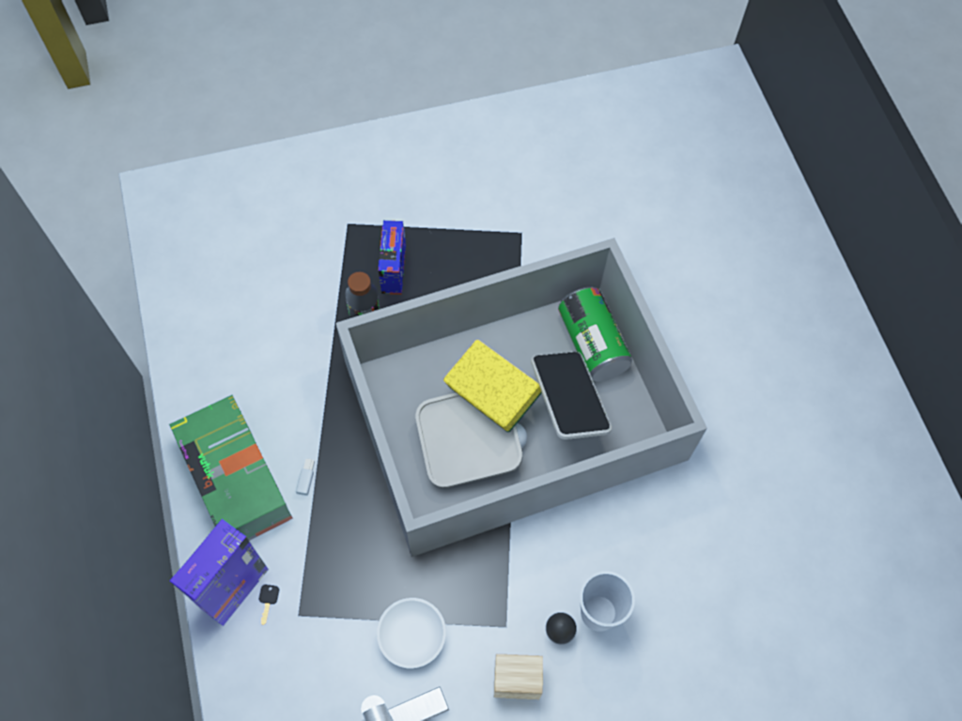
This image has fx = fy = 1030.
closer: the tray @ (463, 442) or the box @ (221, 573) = The box.
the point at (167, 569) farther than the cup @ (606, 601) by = 2 feet.
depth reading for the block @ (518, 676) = 4 feet.
